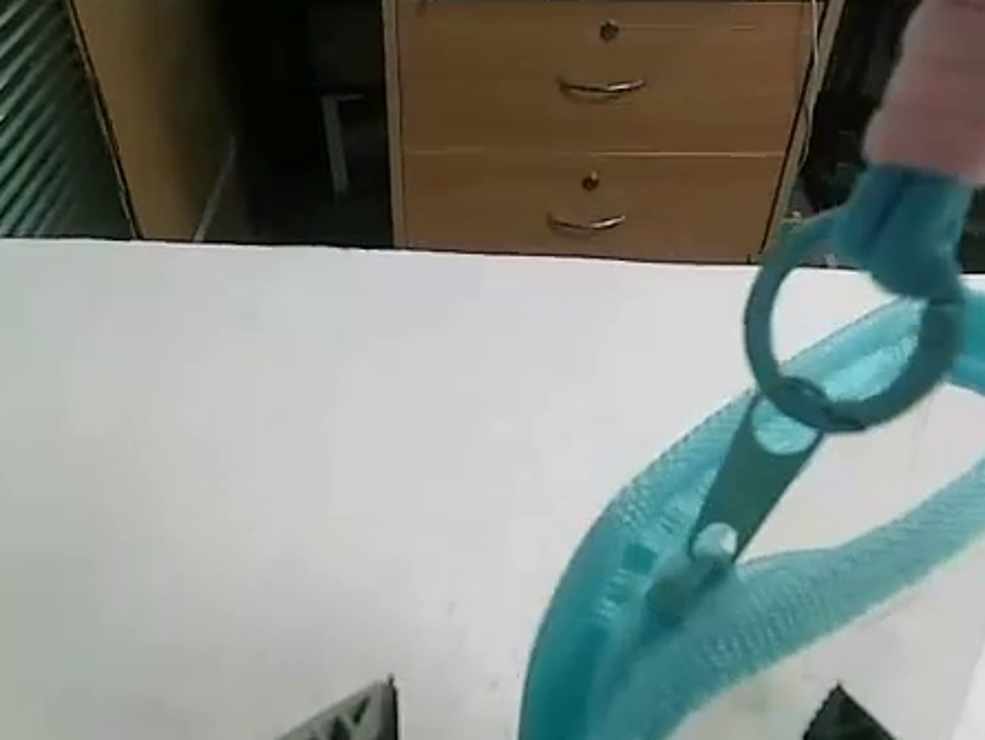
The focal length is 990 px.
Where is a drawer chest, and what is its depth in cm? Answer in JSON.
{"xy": [564, 124], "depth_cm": 129.7}
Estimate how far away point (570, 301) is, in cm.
52.7
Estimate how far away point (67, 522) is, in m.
0.421
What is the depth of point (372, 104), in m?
2.028
